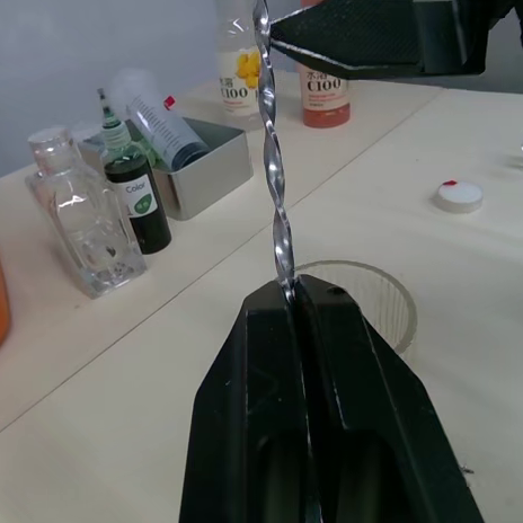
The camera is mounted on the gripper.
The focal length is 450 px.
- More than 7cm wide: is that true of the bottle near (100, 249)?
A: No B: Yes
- A: No
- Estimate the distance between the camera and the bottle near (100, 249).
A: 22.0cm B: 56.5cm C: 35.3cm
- C: 35.3cm
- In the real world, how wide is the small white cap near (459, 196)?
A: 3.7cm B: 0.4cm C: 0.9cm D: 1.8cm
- A: 3.7cm
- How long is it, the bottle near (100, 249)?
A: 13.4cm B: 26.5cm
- A: 13.4cm
